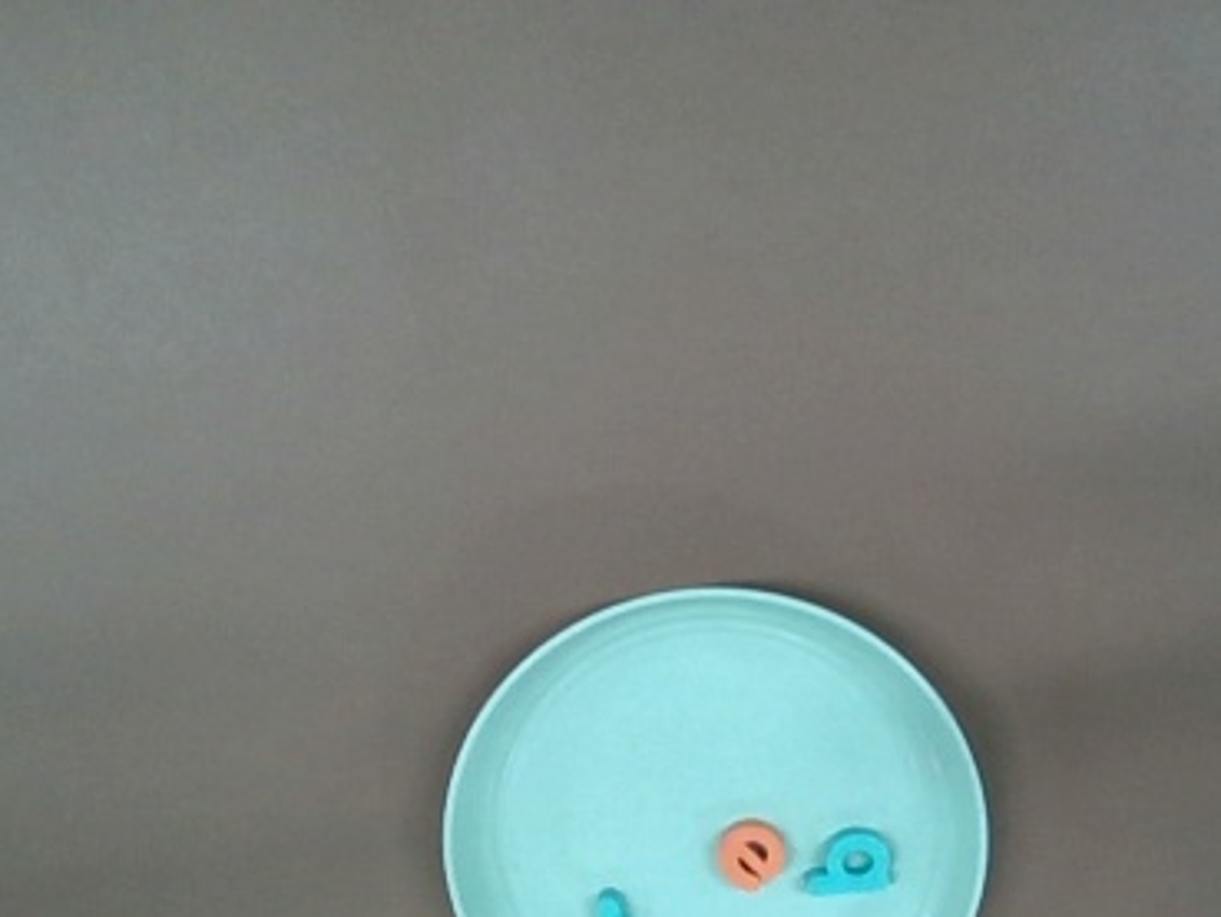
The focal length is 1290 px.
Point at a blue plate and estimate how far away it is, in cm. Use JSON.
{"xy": [676, 716], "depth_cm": 47.2}
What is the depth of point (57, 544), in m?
0.462
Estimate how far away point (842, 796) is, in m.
0.480
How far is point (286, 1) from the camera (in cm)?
41.6
